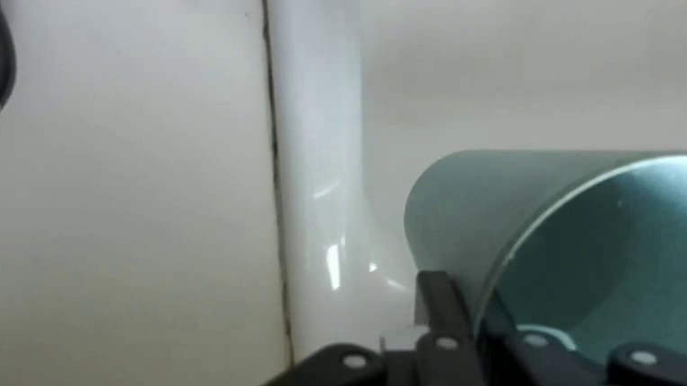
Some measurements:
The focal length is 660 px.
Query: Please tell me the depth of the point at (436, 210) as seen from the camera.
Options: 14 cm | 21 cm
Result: 21 cm
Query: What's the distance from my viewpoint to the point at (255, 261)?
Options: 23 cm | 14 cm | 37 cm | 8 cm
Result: 37 cm
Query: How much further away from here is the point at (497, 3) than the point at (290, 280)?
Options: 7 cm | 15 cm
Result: 15 cm
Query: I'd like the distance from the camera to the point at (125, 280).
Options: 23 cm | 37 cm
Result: 37 cm
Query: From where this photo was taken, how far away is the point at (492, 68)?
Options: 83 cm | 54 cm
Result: 54 cm
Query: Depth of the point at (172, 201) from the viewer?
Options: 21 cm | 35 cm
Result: 35 cm
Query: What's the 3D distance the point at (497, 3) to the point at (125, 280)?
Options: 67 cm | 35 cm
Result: 35 cm
